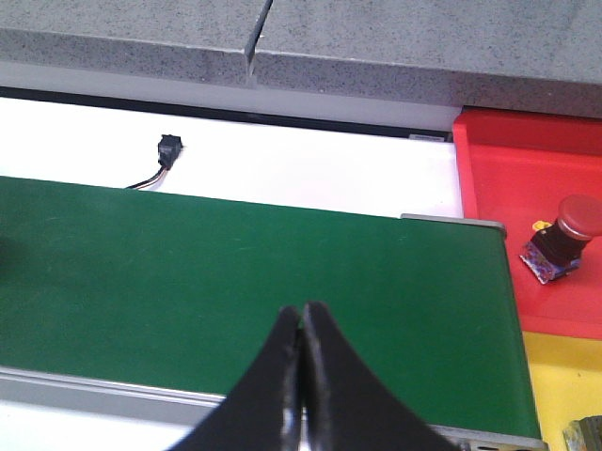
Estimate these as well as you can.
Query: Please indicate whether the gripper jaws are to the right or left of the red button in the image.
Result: Left
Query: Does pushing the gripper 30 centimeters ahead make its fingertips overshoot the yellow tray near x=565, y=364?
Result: Yes
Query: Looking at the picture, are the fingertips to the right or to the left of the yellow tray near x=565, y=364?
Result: Left
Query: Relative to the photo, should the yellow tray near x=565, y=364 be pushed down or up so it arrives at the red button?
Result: Up
